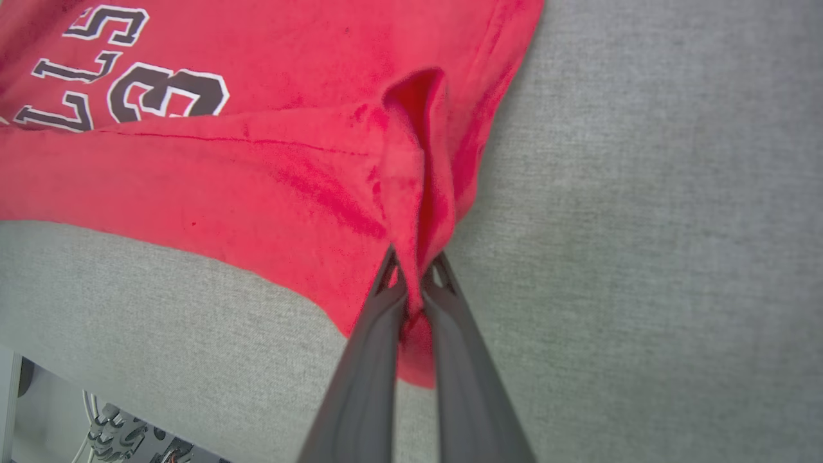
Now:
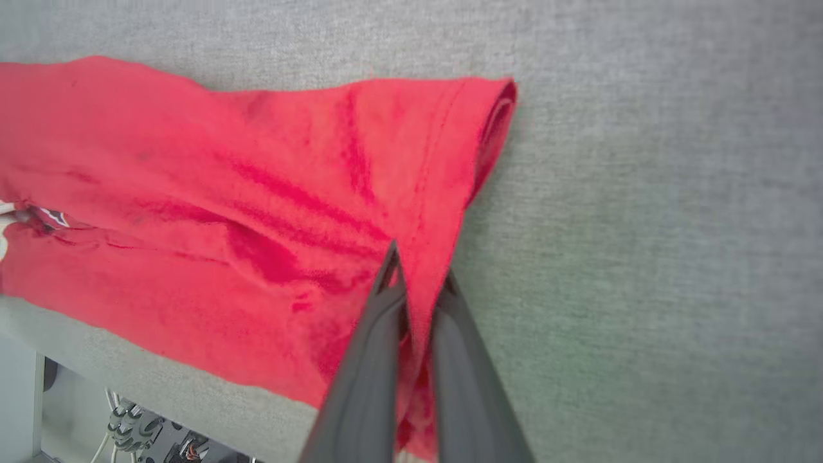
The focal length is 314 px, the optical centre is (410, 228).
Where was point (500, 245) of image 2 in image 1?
[482, 276]
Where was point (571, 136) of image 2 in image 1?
[544, 185]
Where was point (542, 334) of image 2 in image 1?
[516, 356]
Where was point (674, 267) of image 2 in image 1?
[628, 301]
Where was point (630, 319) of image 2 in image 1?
[591, 345]
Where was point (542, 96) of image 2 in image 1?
[521, 150]
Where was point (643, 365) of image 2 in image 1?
[602, 386]
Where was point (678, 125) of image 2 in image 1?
[634, 181]
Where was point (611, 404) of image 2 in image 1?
[574, 420]
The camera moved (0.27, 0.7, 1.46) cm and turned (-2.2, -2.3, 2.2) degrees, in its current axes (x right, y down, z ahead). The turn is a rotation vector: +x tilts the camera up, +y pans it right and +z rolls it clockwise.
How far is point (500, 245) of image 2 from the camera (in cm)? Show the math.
Match in image 1: (482, 276)
Lens distortion: small
With the camera's turn undone = (482, 276) rotated by (2.2, 2.3, -2.2) degrees = (497, 261)
Disparity in y = 261 - 245 = 16 px
Pixels from centre = 261 - 228 = 33 px
Depth = (focal length · move down - pixels from centre · move ahead) / disparity = (314 · 0.7 - 33 · 1.46) / 16 = (219.8 - 48.18) / 16 = 171.62 / 16 = 10.7 cm
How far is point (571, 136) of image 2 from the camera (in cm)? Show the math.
Match in image 1: (544, 185)
Lens distortion: small
With the camera's turn undone = (544, 185) rotated by (2.2, 2.3, -2.2) degrees = (558, 166)
Disparity in y = 166 - 136 = 30 px
Pixels from centre = 166 - 228 = -62 px
Depth = (focal length · move down - pixels from centre · move ahead) / disparity = (314 · 0.7 - (-62) · 1.46) / 30 = (219.8 - (-90.52)) / 30 = 310.32 / 30 = 10.3 cm
